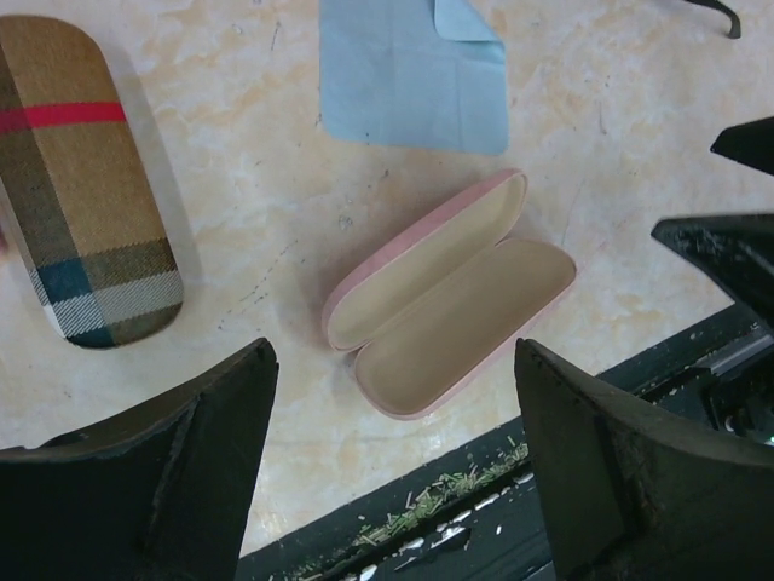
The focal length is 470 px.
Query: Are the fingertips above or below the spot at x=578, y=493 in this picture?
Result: above
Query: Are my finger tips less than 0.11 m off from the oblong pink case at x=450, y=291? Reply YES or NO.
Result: NO
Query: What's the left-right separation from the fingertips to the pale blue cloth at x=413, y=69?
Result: 0.010 m right
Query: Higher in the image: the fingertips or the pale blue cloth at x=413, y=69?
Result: the pale blue cloth at x=413, y=69
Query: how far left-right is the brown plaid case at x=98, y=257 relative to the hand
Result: 0.136 m left
